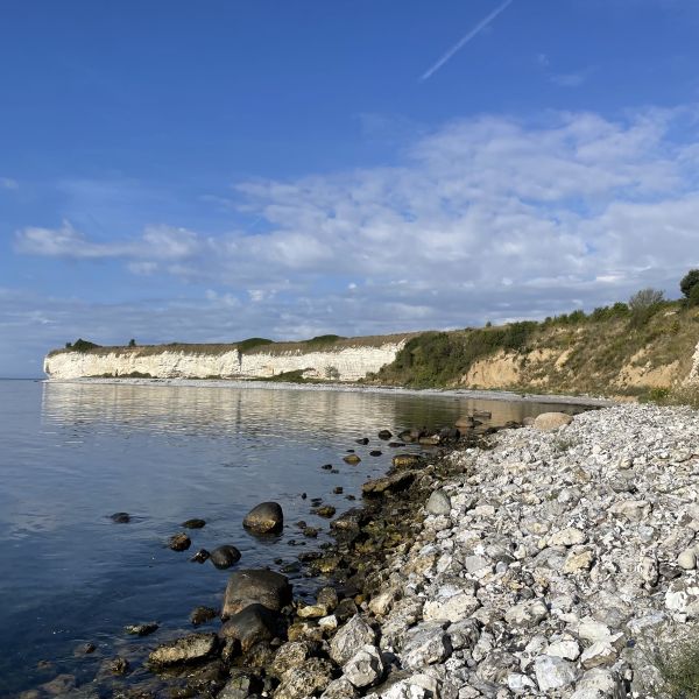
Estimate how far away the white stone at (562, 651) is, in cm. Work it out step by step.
Edges: (548, 646), (580, 654)
Actual size ≈ 37.8 cm
Apparent size = √((580 − 548)² + (654 − 646)²) = 33 px
Focal length ≈ 630 px
Distance = focal length × actual size ÷ apparent size = 630 × 37.8 ÷ 33 = 721.6 cm
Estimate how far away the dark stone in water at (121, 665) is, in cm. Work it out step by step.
Edges: (109, 667), (130, 667)
Actual size ≈ 30.2 cm
Apparent size = 130 − 109 = 21 px
Distance = focal length × actual size ÷ apparent size = 630 × 30.2 ÷ 21 = 906.0 cm
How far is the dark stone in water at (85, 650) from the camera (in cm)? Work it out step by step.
Edges: (73, 652), (97, 645)
Actual size ≈ 37.8 cm
Apparent size = √((97 − 73)² + (652 − 645)²) = 25 px
Distance = focal length × actual size ÷ apparent size = 630 × 37.8 ÷ 25 = 952.6 cm
